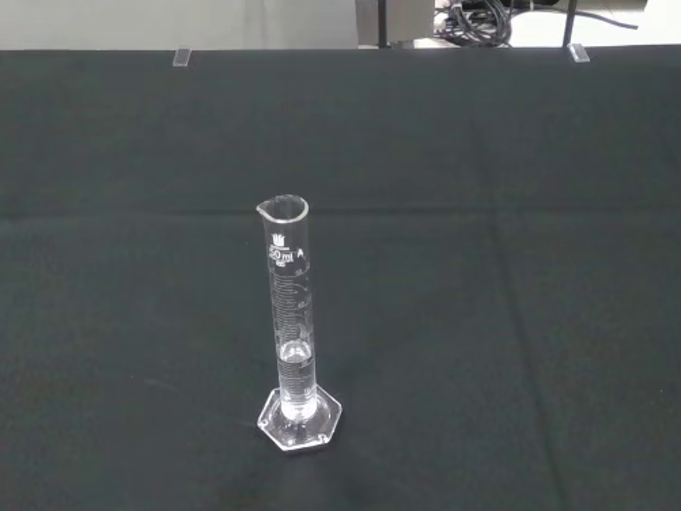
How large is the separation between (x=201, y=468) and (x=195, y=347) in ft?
0.380

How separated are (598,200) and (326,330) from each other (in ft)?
1.048

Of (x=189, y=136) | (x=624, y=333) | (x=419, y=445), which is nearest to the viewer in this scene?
(x=419, y=445)

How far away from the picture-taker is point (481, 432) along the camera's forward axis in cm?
60.7

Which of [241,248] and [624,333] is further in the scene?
[241,248]

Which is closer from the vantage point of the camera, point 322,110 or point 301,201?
point 301,201

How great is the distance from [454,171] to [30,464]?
1.584 ft

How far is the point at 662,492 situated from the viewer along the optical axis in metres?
0.568

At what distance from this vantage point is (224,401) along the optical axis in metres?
0.632

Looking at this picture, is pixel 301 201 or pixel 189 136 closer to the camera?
pixel 301 201

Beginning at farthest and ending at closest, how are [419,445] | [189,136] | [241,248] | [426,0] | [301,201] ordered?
1. [426,0]
2. [189,136]
3. [241,248]
4. [419,445]
5. [301,201]

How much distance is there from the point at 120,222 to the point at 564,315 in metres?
0.418

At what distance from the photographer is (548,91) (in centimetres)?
97.6

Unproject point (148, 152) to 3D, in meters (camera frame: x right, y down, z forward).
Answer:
(-0.202, -0.109, 0.884)

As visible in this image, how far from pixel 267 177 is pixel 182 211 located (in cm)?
9.5

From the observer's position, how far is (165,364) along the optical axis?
2.167ft

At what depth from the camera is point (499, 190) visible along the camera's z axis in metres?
0.828

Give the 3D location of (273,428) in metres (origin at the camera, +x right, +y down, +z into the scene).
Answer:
(-0.048, 0.126, 0.605)

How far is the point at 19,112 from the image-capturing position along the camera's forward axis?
94.4 cm

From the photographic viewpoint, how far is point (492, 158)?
2.860 feet

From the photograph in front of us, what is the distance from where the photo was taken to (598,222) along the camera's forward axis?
0.790m

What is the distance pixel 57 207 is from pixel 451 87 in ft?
1.527

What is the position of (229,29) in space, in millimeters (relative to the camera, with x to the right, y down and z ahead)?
(-270, -551, 2027)
